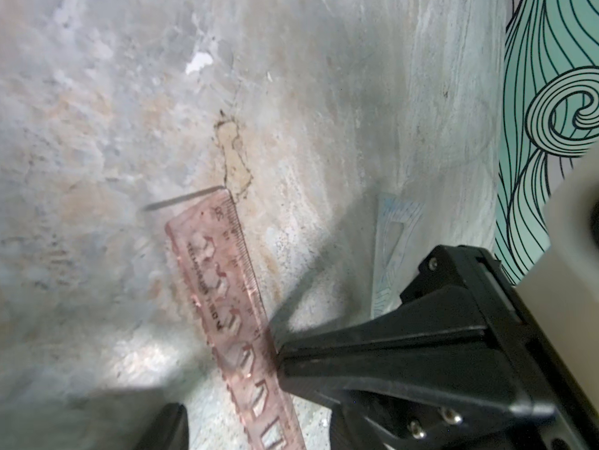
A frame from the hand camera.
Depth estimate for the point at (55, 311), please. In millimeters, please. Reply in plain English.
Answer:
That's 64 mm.
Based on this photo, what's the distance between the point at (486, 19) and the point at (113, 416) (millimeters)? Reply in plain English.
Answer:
Estimated: 477 mm.
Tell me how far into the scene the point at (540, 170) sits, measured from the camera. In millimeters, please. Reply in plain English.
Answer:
Estimated at 550 mm.
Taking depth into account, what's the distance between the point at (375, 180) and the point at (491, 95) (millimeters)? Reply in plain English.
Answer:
My estimate is 336 mm.
